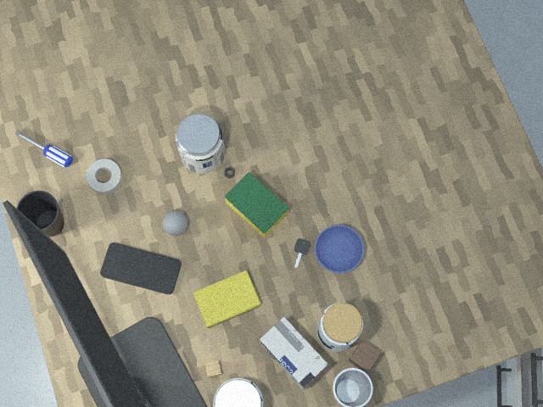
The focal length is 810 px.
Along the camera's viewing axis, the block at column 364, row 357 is 5 ft out.
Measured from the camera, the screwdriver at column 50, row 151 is 5 ft away.
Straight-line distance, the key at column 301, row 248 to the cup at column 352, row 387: 1 ft.
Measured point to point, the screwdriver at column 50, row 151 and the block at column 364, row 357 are 2 ft apart.
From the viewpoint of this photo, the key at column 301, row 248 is 5 ft away.
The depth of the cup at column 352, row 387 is 5 ft.
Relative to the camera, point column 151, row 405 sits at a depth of 5 ft.
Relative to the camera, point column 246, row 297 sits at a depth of 5 ft.
